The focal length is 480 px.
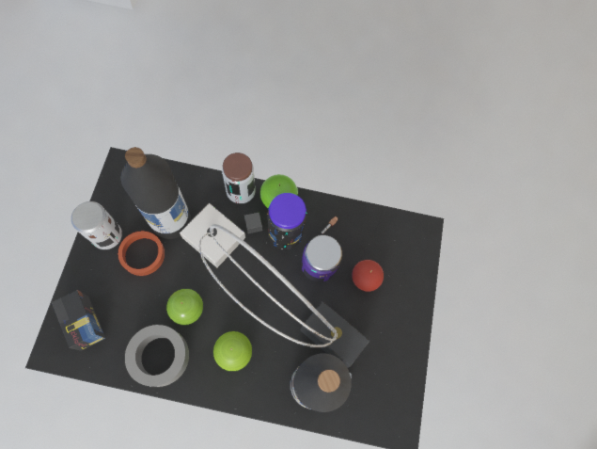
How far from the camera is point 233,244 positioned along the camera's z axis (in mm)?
1032

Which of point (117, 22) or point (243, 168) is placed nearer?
point (243, 168)

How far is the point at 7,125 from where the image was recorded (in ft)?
6.554

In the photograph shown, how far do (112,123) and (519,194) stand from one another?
1730mm

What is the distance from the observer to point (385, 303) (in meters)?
1.046

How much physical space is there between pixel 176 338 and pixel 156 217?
0.784 ft

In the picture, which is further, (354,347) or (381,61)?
(381,61)

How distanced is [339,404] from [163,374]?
1.214 feet

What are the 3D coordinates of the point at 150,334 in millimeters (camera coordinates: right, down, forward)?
(-290, 216, 951)

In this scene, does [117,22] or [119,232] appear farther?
[117,22]

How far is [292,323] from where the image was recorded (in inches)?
40.20

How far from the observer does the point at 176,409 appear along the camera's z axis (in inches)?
65.92

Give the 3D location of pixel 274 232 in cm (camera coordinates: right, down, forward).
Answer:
(-5.0, 1.7, 98.8)

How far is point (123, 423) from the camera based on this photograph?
1.651 m

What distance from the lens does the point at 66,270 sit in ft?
3.382

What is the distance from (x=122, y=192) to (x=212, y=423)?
952 mm

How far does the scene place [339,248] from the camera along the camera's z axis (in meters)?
0.977
